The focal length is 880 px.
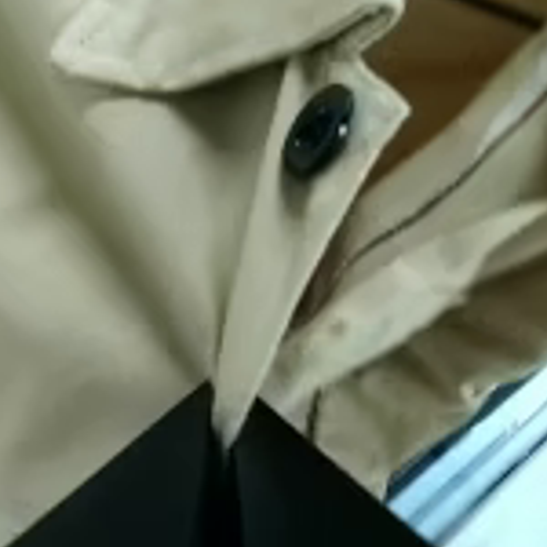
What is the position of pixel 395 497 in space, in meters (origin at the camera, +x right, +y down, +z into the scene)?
(0.080, 0.147, 0.581)

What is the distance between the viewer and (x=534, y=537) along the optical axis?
0.606 m

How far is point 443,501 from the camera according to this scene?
593 mm

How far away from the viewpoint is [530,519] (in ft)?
2.005

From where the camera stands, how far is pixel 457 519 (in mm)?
591

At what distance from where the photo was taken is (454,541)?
58.4 centimetres

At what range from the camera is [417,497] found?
1.931 ft

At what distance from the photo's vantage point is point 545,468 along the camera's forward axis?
0.635 metres

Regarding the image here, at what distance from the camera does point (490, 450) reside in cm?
62.8

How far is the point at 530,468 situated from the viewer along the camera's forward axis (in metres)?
0.630
